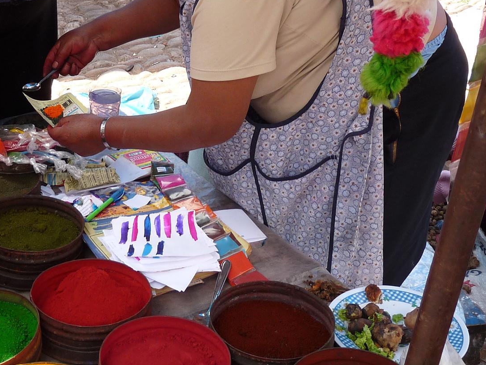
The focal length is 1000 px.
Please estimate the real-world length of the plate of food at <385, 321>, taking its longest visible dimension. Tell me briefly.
Looks like 20 cm.
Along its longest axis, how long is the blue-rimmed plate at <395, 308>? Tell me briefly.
around 21 cm
